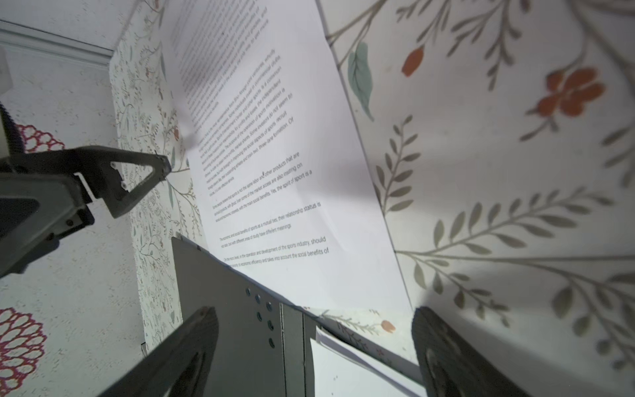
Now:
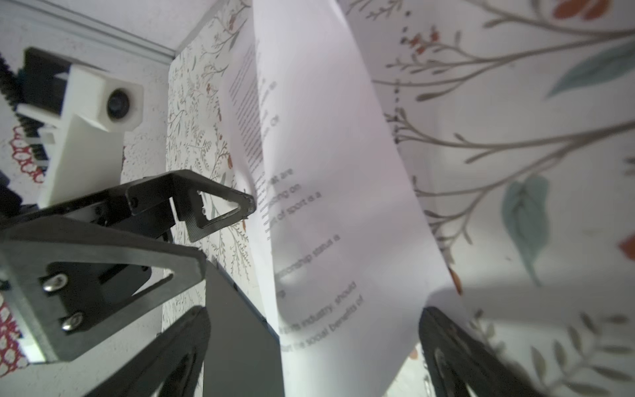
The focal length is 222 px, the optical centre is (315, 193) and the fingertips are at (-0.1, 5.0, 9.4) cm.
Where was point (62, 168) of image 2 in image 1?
out of view
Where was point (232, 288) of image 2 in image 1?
[197, 250]
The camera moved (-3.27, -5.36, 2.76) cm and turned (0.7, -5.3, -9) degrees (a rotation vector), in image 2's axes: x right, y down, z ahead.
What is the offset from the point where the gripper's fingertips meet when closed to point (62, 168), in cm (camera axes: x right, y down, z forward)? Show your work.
Match in image 1: out of view, so can't triangulate
Depth by eye ≈ 13.3 cm
Right of the camera ≈ -15.3 cm
Down from the camera ≈ -1.4 cm
Offset = (right, down, depth) - fingertips = (-15.3, -1.4, 13.3) - (-0.1, 5.0, 9.4) = (-15.2, -6.4, 3.9) cm
Would the fingertips close on that exact spot? no
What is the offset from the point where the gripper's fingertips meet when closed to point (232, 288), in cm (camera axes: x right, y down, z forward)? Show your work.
Match in image 1: (197, 250)
Lens distortion: small
With the camera's turn undone = (197, 250) rotated by (-0.7, 5.3, 9) degrees = (215, 233)
Parallax in y = 233 - 288 = -55 px
Pixels from centre = 233 - 193 = 40 px
Depth = (focal length * move down - pixels from centre * move ahead) / parallax = (222 * (-5.36) - 40 * 2.76) / (-55) = (-1189.92 - 110.4) / (-55) = -1300.32 / (-55) = 23.6 cm
Right of the camera ≈ -8.9 cm
Down from the camera ≈ 9.5 cm
Offset = (right, down, depth) - fingertips = (-8.9, 9.5, 23.6) - (-0.1, 5.0, 9.4) = (-8.8, 4.5, 14.2) cm
Would the fingertips close on that exact spot? no
